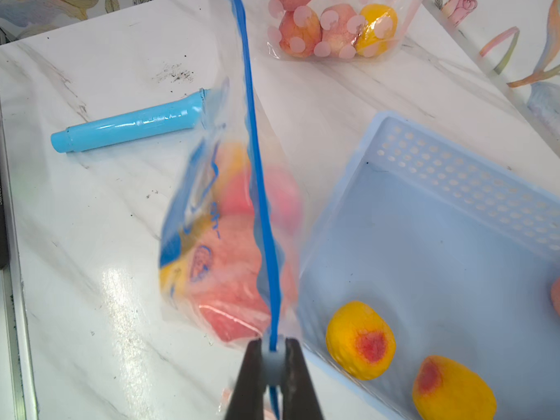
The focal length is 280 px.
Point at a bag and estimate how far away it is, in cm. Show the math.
Position in the image: (338, 12)
Edge pixels: (263, 12), (415, 12)
Apparent span = 415 − 263 = 152 px
True span ≈ 20.8 cm
Distance from the camera = focal length × true span ÷ apparent span = 280 × 20.8 ÷ 152 = 38.3 cm
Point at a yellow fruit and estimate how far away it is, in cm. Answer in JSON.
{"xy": [453, 397], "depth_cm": 24.0}
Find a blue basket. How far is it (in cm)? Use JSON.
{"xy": [440, 239], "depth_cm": 34.0}
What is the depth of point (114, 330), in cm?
30.2
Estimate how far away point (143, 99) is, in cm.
41.2
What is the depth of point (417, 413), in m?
0.28
